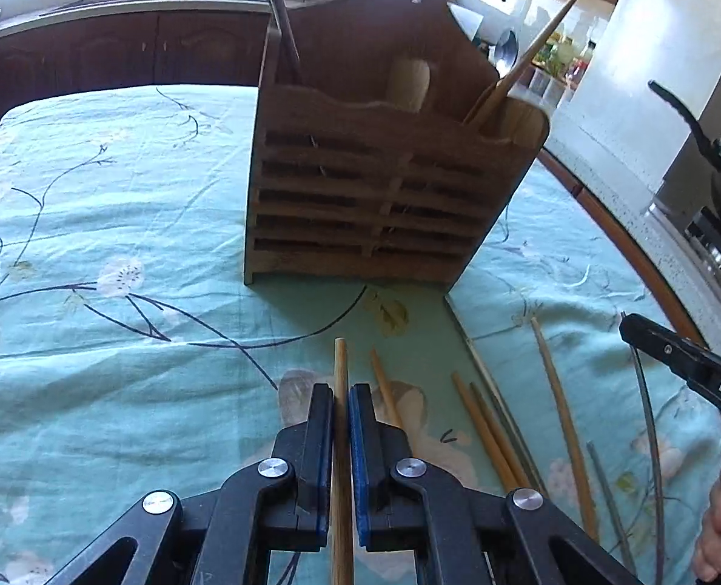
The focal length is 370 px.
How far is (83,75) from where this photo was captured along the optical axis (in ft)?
2.569

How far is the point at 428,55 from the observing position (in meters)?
0.180

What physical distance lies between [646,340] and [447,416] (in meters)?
0.132

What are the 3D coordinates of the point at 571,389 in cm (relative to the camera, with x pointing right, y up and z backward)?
(15.2, -6.8, -23.0)

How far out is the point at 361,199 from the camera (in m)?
0.185

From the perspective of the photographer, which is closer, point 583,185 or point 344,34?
point 344,34

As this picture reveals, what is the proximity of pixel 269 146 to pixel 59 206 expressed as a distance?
0.189m

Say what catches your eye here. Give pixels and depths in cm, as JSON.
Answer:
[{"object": "wooden holder", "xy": [366, 195], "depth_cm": 18.3}]

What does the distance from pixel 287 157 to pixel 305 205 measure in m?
0.029

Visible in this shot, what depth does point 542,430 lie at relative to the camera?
0.658 ft

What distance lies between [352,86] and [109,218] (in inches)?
7.08

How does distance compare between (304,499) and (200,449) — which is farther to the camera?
(200,449)

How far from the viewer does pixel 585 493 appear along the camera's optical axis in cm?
17.5

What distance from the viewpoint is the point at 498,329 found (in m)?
0.247

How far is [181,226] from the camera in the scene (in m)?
0.224

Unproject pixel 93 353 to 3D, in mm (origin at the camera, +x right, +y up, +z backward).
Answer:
(-133, -30, -150)

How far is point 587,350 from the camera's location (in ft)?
0.862

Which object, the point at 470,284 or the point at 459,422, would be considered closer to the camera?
the point at 459,422
